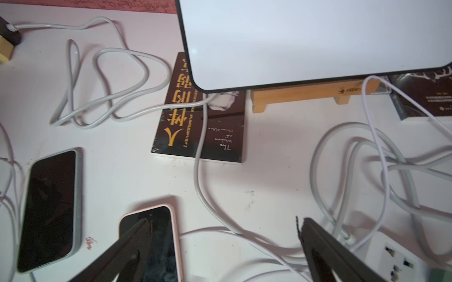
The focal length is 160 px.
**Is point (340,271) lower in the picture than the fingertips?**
yes

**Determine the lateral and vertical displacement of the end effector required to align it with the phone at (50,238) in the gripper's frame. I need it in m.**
0.239 metres left, 0.125 metres down

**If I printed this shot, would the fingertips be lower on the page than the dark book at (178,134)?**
yes

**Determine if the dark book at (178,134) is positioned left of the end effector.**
yes

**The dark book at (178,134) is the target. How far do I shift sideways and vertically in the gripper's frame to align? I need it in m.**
0.076 metres left, 0.024 metres down

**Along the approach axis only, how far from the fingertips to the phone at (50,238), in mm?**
roughly 73 millimetres

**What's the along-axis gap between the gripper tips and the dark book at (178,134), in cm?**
roughly 17.5 centimetres

